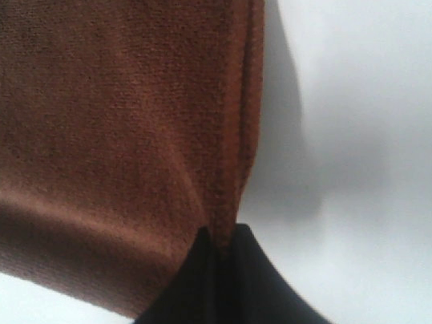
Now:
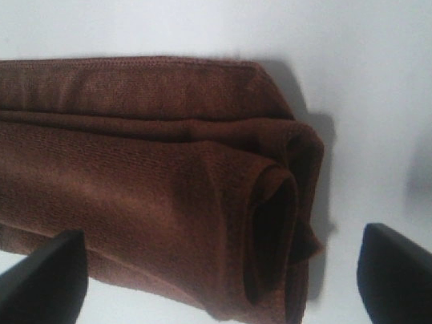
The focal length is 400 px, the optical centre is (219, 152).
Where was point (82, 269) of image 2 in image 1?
on the gripper
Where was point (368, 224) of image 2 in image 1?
on the gripper
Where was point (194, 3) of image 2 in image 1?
out of view
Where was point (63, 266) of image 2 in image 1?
on the gripper
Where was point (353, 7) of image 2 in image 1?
out of view
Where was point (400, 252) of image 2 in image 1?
on the gripper
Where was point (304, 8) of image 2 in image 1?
out of view
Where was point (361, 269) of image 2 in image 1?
on the gripper
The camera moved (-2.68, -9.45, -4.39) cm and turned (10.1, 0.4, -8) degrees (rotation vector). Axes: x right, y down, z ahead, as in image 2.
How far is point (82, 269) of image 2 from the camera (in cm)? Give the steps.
In image 1: it moves with the camera, so can't triangulate
Depth by eye ≈ 11.6 cm
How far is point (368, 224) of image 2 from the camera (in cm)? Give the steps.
In image 1: it moves with the camera, so can't triangulate
Depth by eye ≈ 11.7 cm
